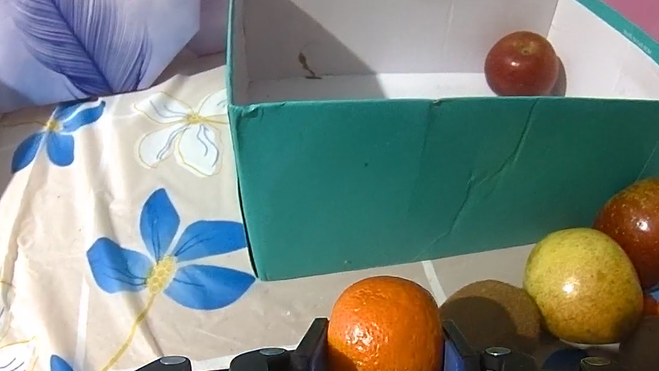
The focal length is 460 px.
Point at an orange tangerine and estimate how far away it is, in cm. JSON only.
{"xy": [386, 337], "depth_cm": 11.9}
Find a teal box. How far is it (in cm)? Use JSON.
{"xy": [442, 180], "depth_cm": 20.8}
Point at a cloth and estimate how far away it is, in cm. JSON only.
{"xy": [47, 246], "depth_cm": 23.1}
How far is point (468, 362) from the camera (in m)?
0.10
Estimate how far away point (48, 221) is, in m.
0.24
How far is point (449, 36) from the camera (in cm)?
37.7
